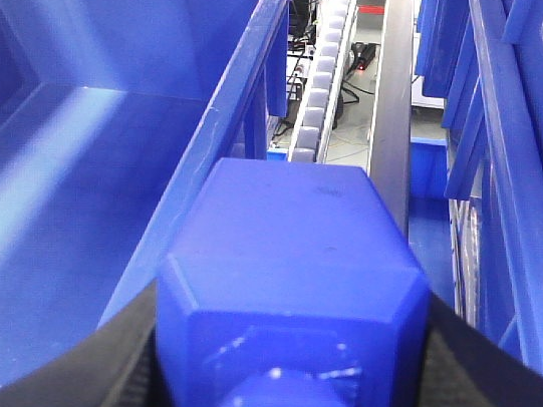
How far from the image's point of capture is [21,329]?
1.239 feet

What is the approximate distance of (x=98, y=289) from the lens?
399 mm

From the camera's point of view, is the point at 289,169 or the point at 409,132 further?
the point at 409,132

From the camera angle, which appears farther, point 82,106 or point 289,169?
point 82,106

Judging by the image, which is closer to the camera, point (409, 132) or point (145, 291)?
point (145, 291)

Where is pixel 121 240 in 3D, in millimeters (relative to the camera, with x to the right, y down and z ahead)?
(-128, 31, 432)

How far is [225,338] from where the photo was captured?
3.24 inches

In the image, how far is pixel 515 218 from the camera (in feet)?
0.755

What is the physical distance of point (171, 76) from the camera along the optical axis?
1.816ft

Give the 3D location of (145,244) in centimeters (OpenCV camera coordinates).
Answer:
(-5.6, 1.8, 22.2)

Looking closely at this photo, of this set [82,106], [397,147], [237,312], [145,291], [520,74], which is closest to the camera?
[237,312]

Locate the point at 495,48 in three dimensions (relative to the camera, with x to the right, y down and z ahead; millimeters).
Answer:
(152, -105, 326)

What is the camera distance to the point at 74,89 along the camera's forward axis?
58.7 centimetres

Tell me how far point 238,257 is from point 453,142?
473 mm

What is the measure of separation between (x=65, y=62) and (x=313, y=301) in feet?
1.881

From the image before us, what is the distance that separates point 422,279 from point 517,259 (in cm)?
15.6

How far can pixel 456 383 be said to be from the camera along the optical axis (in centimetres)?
7.6

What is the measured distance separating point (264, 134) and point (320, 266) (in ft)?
1.107

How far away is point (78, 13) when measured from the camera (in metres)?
0.518

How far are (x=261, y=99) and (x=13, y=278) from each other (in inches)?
9.70

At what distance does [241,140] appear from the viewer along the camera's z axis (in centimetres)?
33.7

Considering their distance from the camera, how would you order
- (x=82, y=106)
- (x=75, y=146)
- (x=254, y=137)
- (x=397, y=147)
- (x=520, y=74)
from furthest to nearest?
(x=82, y=106) > (x=75, y=146) > (x=397, y=147) > (x=254, y=137) > (x=520, y=74)

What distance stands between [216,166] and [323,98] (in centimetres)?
29.3
